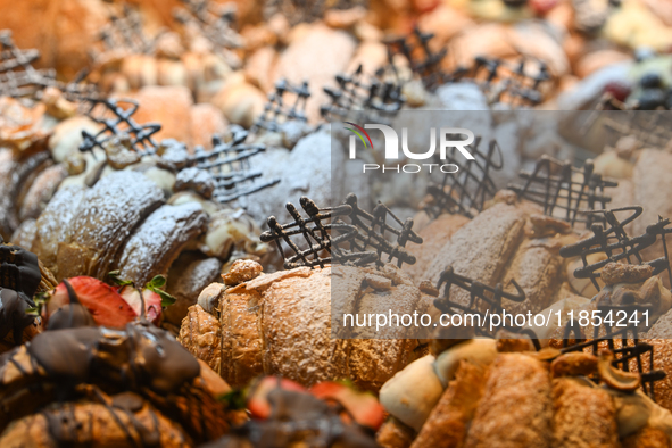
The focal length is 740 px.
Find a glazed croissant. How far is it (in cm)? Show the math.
Position in the image: (297, 324)
Opposite edges: (183, 324), (429, 306)
Size in pixels = sqrt((429 - 183)^2 + (324 - 306)^2) = 247 px
Real size ≈ 12.0 cm
Distance = focal length * real size / size in pixels = 740 * 12.0 / 247 = 36.0 cm
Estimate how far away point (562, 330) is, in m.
0.355
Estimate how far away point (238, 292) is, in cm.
37.7
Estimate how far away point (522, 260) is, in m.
0.388
